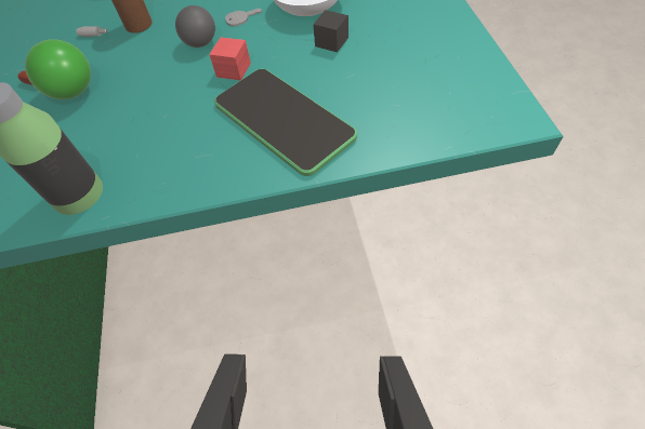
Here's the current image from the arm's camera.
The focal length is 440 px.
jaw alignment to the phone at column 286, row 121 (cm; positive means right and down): -2.7, -7.2
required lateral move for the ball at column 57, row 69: left
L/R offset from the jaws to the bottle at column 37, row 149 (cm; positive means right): -21.3
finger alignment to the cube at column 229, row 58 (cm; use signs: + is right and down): -8.9, -13.5
